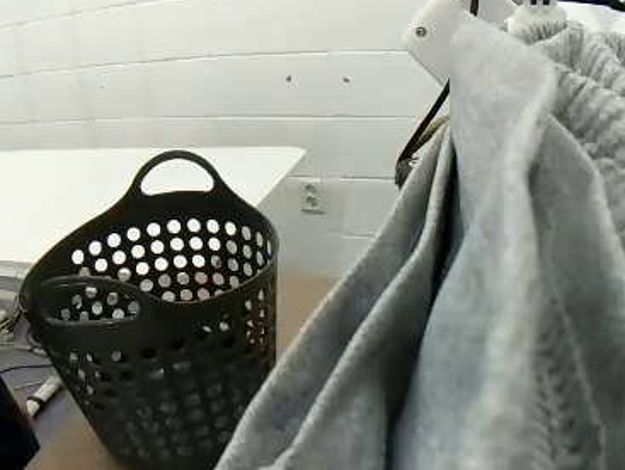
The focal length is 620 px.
1. Depth to pixel 322,48, please.
1647 mm
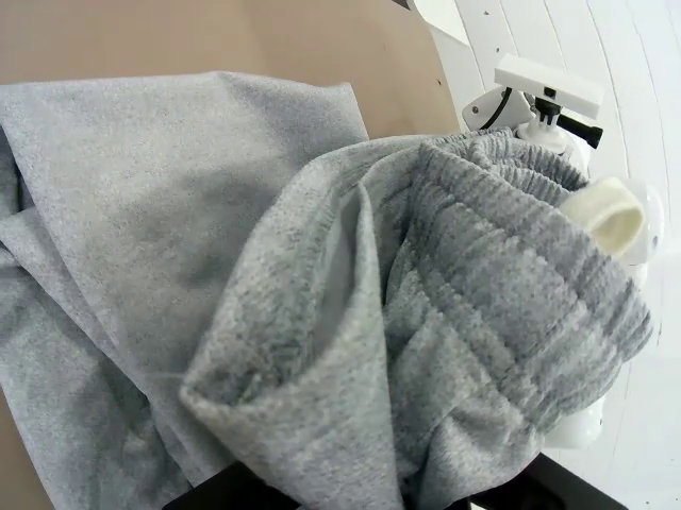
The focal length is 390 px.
2. Depth to pixel 6,232, please.
111 mm
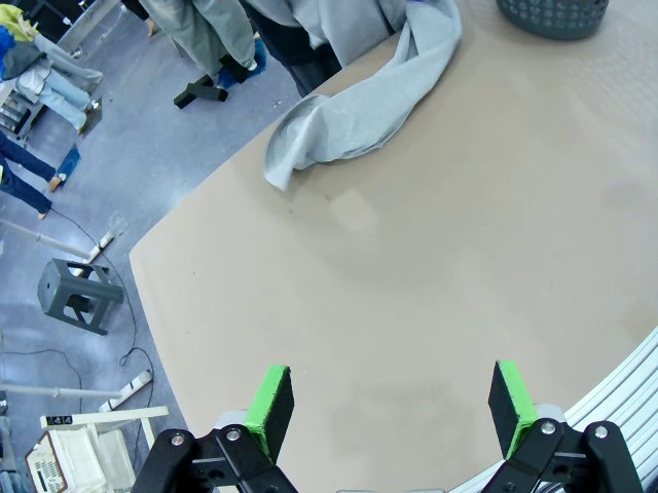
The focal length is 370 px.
3. Depth to pixel 591,304, please.
346 mm
